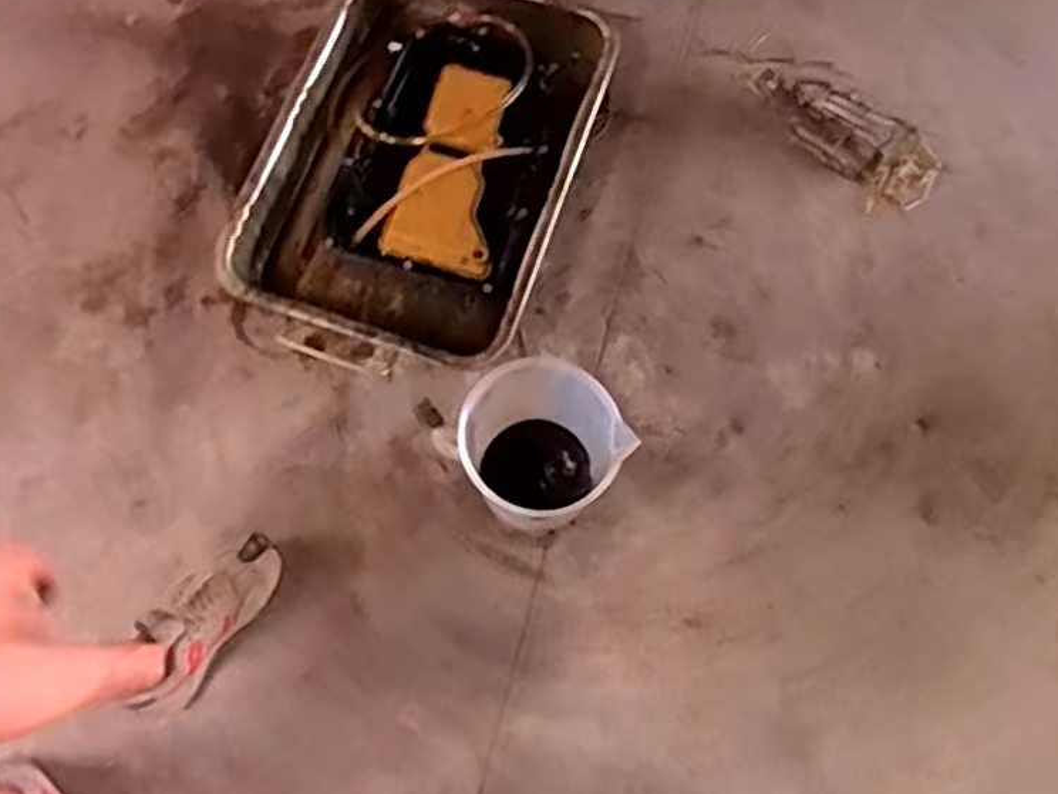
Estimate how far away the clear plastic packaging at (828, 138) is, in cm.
144.1
